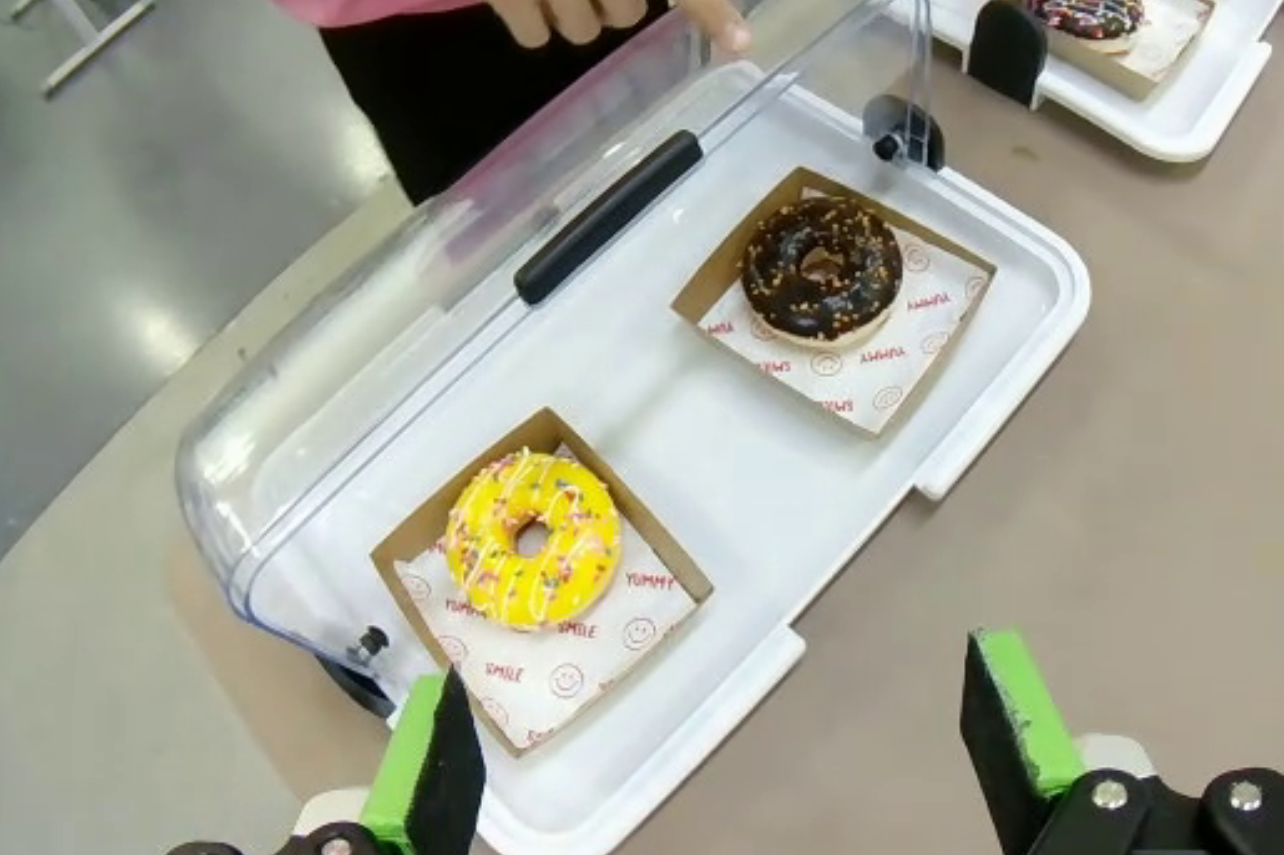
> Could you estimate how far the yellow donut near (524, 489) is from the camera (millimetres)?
~468 mm
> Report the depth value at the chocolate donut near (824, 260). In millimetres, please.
~523 mm
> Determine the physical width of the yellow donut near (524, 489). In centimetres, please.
~9.1 cm
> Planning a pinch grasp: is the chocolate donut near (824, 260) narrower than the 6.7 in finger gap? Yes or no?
yes
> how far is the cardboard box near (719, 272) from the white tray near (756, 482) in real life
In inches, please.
~5.0 in
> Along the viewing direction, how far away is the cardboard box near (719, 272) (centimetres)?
~53.0 cm
